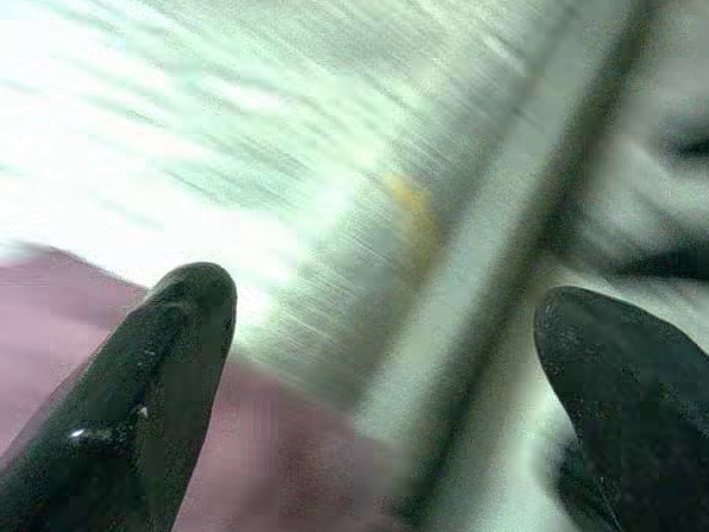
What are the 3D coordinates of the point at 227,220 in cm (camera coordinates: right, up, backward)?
(-5.8, 2.1, -22.1)

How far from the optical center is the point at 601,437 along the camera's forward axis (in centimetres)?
7.8

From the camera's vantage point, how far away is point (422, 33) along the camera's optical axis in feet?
1.038

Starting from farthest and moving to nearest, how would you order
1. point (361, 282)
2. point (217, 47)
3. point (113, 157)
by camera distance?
1. point (217, 47)
2. point (113, 157)
3. point (361, 282)

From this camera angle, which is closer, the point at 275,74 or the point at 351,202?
the point at 351,202

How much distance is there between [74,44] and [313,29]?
7.64 inches

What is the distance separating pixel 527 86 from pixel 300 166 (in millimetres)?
211

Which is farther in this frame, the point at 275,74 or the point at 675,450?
the point at 275,74

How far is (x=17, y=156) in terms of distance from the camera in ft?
0.921

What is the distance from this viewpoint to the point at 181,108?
0.962ft

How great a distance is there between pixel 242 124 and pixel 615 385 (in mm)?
245

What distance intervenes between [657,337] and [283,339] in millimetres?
136

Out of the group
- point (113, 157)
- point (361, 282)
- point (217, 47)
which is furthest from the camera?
point (217, 47)

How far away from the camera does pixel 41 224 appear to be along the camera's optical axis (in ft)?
0.769

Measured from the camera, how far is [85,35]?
15.23 inches

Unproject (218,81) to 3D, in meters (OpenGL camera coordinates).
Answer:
(-0.087, 0.118, -0.310)

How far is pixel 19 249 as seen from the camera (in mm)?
223

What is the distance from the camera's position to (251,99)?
289mm

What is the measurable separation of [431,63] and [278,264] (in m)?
0.171

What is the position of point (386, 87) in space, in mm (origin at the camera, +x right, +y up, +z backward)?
(18, 102, -277)

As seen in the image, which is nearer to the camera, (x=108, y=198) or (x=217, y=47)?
(x=108, y=198)

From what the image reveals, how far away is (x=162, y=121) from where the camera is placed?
0.286m

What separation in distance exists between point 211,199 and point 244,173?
0.022 m
